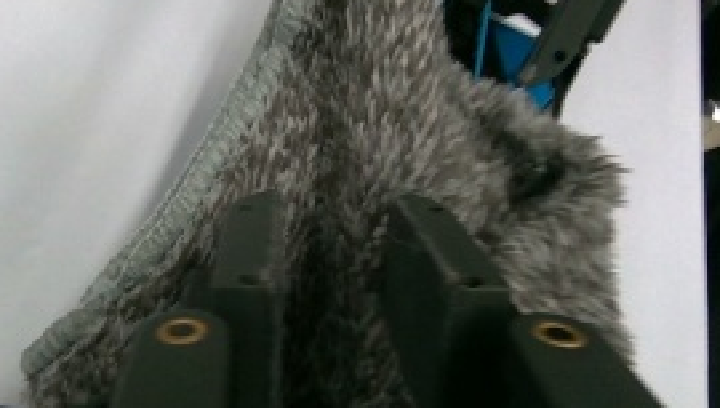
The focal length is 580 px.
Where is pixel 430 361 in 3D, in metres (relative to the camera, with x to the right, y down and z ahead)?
(0.009, 0.021, 0.081)

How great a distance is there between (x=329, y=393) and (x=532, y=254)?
1.92 inches

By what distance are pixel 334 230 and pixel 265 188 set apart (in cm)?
1.8

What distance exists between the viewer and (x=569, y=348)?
0.070 metres

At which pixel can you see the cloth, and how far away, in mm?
(385, 148), 131 mm

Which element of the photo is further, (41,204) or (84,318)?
(41,204)

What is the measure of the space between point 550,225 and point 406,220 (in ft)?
0.127

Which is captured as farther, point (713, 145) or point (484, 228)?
point (713, 145)

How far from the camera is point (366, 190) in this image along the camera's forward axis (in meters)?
0.131

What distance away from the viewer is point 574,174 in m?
0.124

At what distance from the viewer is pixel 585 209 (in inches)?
4.68

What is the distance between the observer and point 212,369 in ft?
0.200

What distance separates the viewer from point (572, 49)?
0.151m

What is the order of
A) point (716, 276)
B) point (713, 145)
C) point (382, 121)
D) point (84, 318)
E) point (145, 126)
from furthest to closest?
point (713, 145) > point (716, 276) > point (145, 126) > point (382, 121) > point (84, 318)

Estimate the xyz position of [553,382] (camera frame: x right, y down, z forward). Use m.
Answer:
(0.020, 0.019, 0.064)

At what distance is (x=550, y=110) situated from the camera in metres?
0.165

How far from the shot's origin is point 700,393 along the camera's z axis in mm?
189

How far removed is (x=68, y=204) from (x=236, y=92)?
57 millimetres
